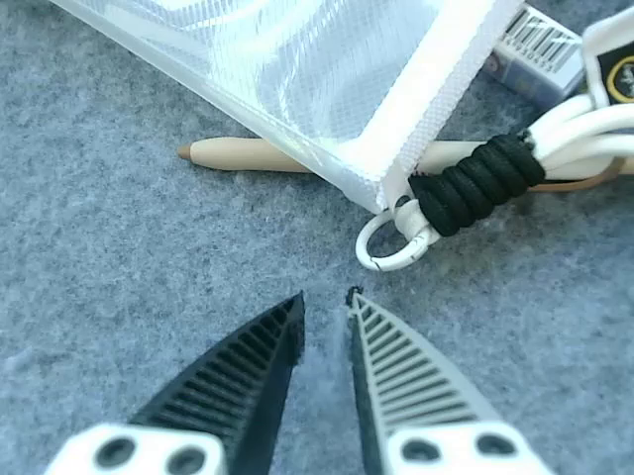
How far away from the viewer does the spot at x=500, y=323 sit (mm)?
129 millimeters
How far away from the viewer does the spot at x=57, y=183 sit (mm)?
164 millimeters
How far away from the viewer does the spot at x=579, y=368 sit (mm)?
124 millimeters
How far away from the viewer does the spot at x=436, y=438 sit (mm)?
75 millimeters
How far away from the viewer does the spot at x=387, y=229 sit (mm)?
139 millimeters
